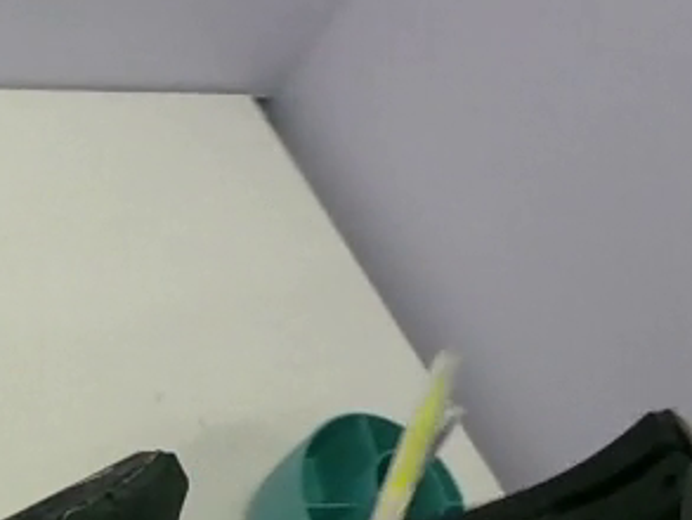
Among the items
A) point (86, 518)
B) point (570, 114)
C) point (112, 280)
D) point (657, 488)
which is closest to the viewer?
point (86, 518)

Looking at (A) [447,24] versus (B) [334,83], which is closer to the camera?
(A) [447,24]

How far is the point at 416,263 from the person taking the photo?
0.95 m

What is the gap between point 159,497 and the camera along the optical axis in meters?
0.14

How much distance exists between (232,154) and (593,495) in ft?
2.18

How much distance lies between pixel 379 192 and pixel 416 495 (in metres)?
0.40

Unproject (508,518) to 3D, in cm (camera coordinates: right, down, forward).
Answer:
(6.0, 9.6, 33.3)

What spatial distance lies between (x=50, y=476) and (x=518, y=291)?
1.493 feet

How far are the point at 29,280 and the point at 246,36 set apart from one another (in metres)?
0.35

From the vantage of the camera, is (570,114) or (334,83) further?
(334,83)

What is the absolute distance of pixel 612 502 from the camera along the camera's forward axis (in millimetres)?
322

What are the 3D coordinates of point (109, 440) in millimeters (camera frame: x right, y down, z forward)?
(-164, 127, 662)

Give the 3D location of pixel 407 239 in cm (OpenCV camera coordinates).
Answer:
(6.4, -1.9, 95.9)

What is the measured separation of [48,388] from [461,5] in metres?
0.50

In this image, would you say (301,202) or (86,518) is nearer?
(86,518)

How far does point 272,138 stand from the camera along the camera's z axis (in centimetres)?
99.7

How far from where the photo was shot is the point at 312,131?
40.38 inches

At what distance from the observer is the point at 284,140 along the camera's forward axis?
1.05m

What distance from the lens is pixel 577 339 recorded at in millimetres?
845

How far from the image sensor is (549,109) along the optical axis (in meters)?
0.84

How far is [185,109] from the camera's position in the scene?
93.9 cm

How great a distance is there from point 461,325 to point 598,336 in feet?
0.49

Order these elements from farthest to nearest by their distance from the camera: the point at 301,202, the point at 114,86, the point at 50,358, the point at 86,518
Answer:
the point at 301,202 → the point at 114,86 → the point at 50,358 → the point at 86,518
